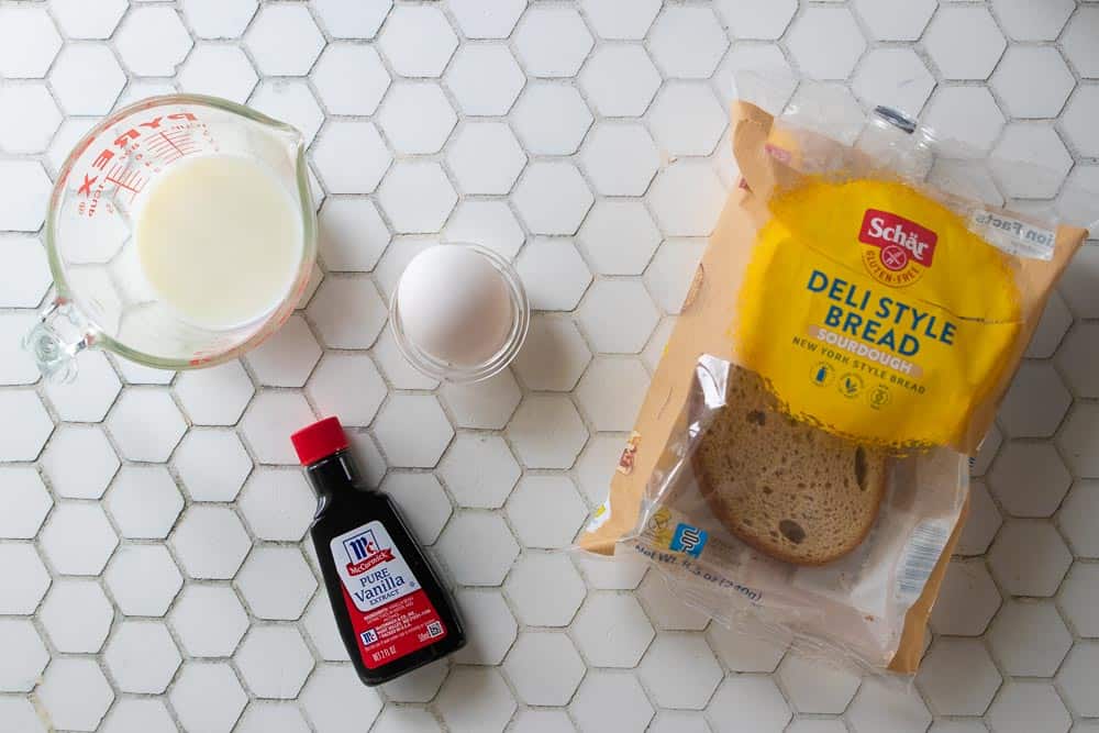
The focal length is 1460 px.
Side to side, the width of the vanilla extract bottle is about 0.04 meters.
Side to side, the width of the white egg is about 0.05 meters.
The distance between the lens and the bread slice is 0.60 meters.
Looking through the camera, the glass measuring cup at <111, 244> is about 0.62 meters away.
The width of the glass measuring cup at <111, 244> is 0.11 meters.
As the crow flies, the glass measuring cup at <111, 244> to the vanilla extract bottle at <372, 565> is 0.18 meters.
The actual length of the vanilla extract bottle is close to 0.12 meters.
To grasp the small clear glass bowl, the gripper must open about 0.06 meters.
